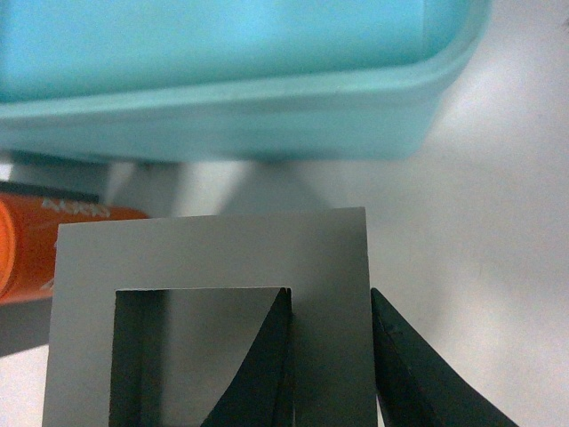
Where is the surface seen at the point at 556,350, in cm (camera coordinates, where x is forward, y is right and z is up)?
(14.4, 11.1, -5.4)

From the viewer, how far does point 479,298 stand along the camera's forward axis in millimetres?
154

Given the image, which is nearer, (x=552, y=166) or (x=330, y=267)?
(x=330, y=267)

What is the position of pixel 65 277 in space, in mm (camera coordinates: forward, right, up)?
(97, -60, -16)

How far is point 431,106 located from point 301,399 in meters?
0.079

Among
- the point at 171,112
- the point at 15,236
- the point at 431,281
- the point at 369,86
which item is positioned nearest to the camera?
the point at 369,86

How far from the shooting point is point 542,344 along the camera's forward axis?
0.477ft

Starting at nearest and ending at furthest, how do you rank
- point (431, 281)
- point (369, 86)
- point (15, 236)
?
point (369, 86) < point (15, 236) < point (431, 281)

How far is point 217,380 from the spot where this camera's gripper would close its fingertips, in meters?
0.036

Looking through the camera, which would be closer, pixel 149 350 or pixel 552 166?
pixel 149 350

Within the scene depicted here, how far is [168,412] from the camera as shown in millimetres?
101

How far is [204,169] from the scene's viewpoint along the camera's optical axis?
0.203 metres

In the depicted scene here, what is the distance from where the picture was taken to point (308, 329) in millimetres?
85

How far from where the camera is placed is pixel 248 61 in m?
0.196

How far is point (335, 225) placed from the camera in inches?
3.52

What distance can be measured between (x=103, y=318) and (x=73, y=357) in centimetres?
1.2

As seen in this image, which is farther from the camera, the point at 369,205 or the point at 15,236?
the point at 369,205

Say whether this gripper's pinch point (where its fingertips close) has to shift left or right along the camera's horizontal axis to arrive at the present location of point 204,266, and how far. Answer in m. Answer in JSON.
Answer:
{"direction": "left", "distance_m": 0.029}

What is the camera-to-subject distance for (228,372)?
101 mm

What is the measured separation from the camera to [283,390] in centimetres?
7.2

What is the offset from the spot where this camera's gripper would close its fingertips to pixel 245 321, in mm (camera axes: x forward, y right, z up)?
(0, -19, -7)

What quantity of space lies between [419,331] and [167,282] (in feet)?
0.396

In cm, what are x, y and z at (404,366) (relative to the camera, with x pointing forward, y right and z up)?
(7.0, 2.4, -3.0)

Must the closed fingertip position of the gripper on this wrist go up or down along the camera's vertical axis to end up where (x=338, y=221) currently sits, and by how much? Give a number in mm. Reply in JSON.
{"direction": "up", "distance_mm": 21}

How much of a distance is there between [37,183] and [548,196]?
300mm

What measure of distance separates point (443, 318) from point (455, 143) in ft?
0.260

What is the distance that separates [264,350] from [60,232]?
6.8 cm
